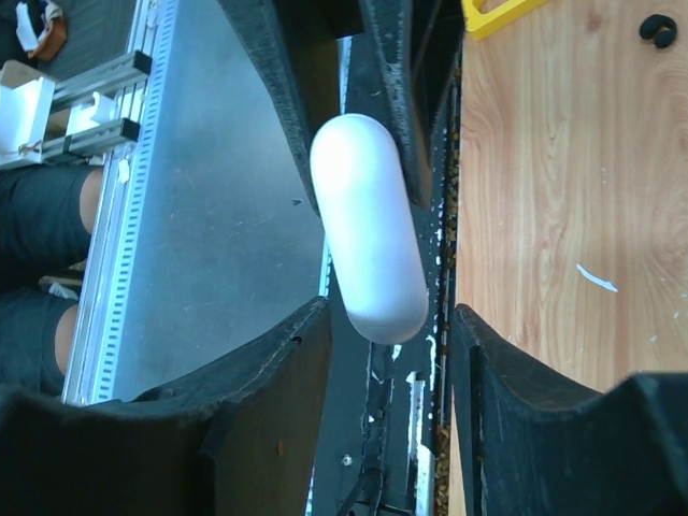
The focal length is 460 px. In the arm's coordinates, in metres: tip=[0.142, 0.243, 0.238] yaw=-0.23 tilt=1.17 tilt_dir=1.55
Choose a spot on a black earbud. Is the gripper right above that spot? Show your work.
Black earbud: at (660, 27)
Where the gripper would land: (388, 311)
Error right in the picture ≈ 0.109 m
Error up in the picture ≈ 0.227 m
Picture right, in the arm's axes = (cos(yaw), sin(yaw)) = (cos(-0.23), sin(-0.23)) = (0.974, -0.228)
Picture up, in the arm's axes = (-sin(yaw), cos(yaw)) = (0.228, 0.974)
Move = error right * picture right + error up * picture up = 0.109 * (0.974, -0.228) + 0.227 * (0.228, 0.974) = (0.158, 0.196) m
Goal = tip + move = (0.142, 0.243) + (0.158, 0.196) = (0.300, 0.439) m
Distance to move = sqrt(0.158^2 + 0.196^2) = 0.252 m
Lined up (within 0.02 m)? 0.252 >= 0.02, so no
